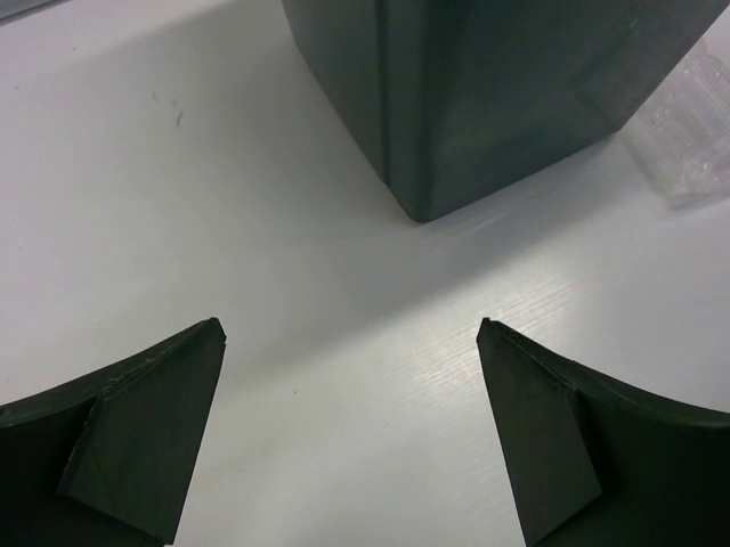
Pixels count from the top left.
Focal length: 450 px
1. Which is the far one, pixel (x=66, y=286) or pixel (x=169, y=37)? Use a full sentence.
Of pixel (x=66, y=286) and pixel (x=169, y=37), the one farther from the camera is pixel (x=169, y=37).
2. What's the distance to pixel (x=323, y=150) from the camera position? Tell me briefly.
Pixel (x=323, y=150) sits 15.0 inches from the camera.
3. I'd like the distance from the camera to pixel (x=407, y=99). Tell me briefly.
Pixel (x=407, y=99) appears at a camera distance of 9.1 inches.
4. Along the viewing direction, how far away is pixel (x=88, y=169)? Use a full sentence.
As far as I can tell, pixel (x=88, y=169) is 15.2 inches from the camera.
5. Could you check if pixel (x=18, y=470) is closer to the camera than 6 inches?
yes
